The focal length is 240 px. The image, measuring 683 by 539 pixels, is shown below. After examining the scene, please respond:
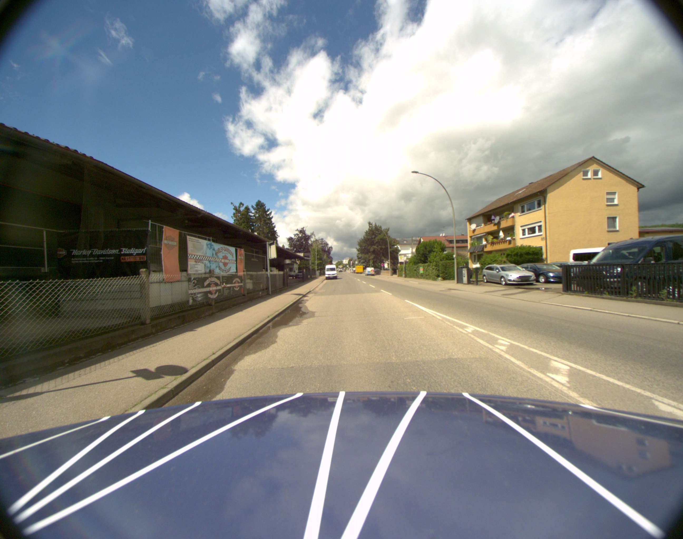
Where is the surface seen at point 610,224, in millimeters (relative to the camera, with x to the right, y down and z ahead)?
(28428, -5052, 25488)

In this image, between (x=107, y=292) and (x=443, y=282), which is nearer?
(x=107, y=292)

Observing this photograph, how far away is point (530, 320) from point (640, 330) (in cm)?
213

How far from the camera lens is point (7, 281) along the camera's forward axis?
5.81 meters

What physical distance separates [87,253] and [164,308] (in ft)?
7.73

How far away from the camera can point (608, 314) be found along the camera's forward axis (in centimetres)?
763

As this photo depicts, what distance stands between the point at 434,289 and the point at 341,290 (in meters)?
7.25

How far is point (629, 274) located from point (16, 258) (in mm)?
20785

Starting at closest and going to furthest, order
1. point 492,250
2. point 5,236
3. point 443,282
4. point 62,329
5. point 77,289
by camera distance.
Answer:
point 62,329 < point 77,289 < point 5,236 < point 443,282 < point 492,250

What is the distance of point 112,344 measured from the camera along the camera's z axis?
15.1 ft

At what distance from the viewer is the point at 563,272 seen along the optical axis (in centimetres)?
1096

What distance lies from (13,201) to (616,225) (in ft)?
142

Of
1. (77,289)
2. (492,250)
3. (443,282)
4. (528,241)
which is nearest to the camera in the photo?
(77,289)

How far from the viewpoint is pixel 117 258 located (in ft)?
22.2

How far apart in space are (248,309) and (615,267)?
47.3 feet

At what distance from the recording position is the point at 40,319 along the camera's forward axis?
24.5 ft

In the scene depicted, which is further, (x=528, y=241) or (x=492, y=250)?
(x=492, y=250)

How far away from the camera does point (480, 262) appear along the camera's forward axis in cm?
3349

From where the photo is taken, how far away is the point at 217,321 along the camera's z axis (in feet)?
25.6

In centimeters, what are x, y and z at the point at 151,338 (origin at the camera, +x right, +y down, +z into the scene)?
(-444, 153, 557)

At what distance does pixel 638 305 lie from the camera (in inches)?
328

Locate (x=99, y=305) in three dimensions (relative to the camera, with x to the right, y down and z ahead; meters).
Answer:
(-6.90, 0.96, 6.82)

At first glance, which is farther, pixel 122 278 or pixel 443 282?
pixel 443 282
